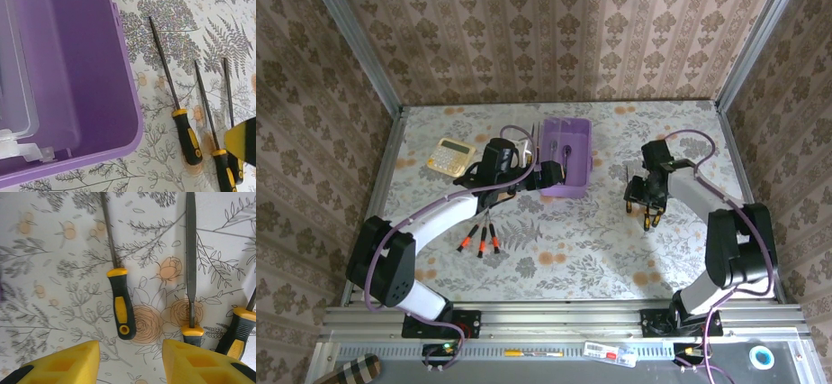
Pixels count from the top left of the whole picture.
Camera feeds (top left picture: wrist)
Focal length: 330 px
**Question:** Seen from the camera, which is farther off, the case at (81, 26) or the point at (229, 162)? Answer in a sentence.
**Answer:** Between the case at (81, 26) and the point at (229, 162), the one lying at greater depth is the point at (229, 162).

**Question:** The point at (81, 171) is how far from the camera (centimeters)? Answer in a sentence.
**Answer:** The camera is separated from the point at (81, 171) by 27.2 centimeters.

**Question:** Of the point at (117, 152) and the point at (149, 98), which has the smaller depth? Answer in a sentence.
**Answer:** Of the point at (149, 98) and the point at (117, 152), the one nearer the lens is the point at (117, 152).

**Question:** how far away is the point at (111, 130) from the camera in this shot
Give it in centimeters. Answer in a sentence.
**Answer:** The z-distance from the camera to the point at (111, 130) is 24.6 centimeters.

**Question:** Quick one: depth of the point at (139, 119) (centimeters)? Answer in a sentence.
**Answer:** From the lens, the point at (139, 119) is about 23.0 centimeters away.

